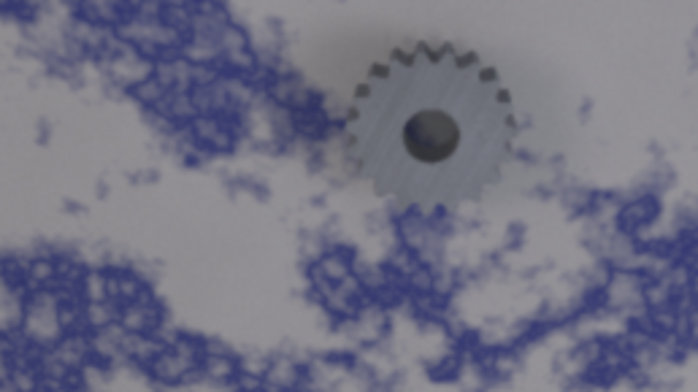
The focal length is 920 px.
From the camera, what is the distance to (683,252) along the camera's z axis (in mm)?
225

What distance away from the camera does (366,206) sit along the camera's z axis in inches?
8.93

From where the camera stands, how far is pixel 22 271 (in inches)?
9.50

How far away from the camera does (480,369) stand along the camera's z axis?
24.2cm

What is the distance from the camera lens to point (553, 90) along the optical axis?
0.21 metres

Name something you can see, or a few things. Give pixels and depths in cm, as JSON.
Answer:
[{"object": "gear", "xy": [445, 160], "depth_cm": 20.9}]

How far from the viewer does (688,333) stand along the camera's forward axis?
23.4 centimetres
